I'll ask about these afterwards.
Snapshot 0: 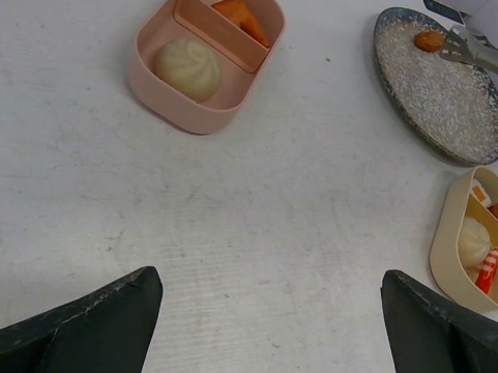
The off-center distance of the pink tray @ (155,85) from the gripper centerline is 3.8in left.
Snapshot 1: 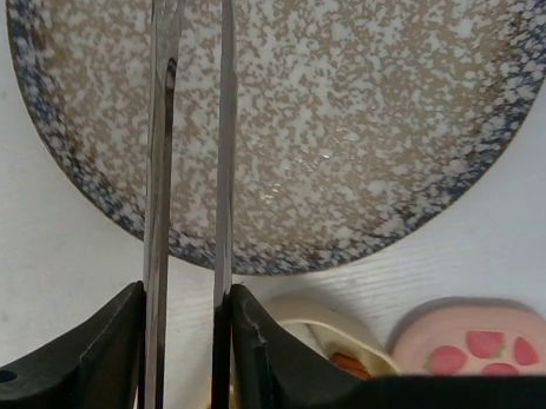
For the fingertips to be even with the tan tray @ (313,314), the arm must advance 1.9in.
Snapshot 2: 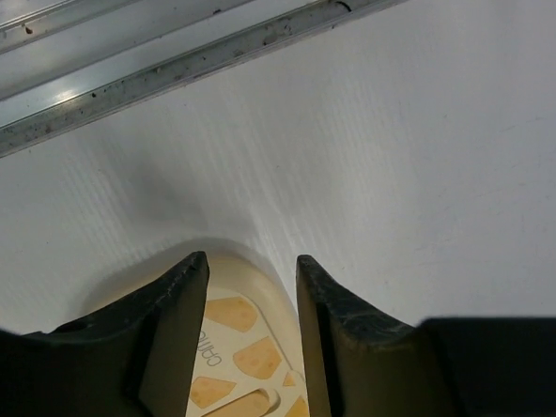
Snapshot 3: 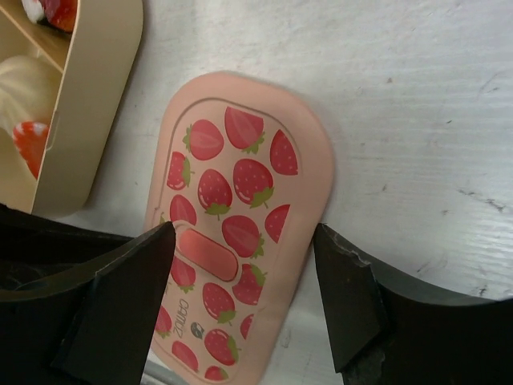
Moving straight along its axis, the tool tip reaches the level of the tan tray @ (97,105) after 2.9in.
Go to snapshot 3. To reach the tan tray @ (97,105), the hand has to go left.
